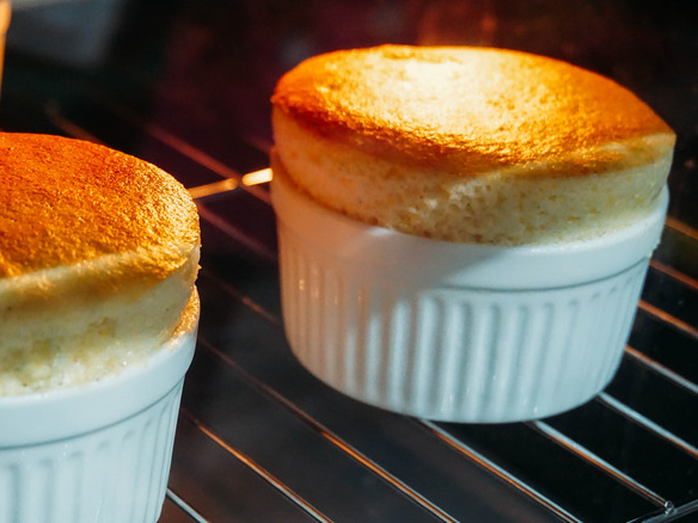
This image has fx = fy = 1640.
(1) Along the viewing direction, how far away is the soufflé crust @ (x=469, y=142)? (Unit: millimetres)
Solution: 359 mm
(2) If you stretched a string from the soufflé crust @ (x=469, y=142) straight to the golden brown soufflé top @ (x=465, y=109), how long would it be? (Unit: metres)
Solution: 0.017 m
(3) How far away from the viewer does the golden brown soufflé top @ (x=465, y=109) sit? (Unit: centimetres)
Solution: 37.3 cm
